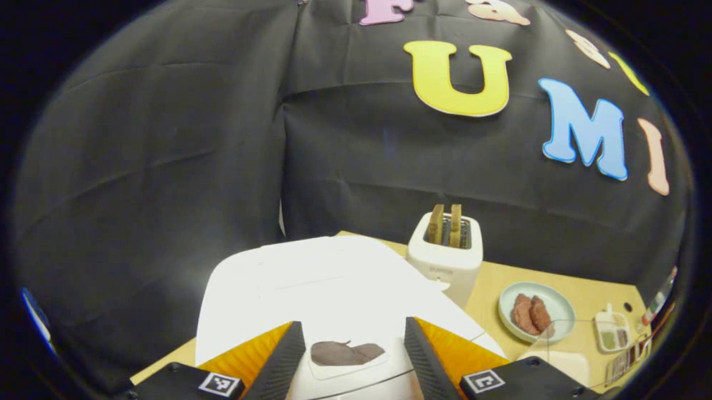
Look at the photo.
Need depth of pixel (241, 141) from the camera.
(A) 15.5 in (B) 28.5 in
(B) 28.5 in
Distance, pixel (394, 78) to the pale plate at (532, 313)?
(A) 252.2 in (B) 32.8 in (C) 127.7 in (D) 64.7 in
(B) 32.8 in
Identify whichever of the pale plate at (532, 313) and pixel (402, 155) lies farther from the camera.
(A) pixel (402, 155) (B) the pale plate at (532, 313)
(A) pixel (402, 155)
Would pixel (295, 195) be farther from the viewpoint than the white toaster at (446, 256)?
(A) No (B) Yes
(B) Yes
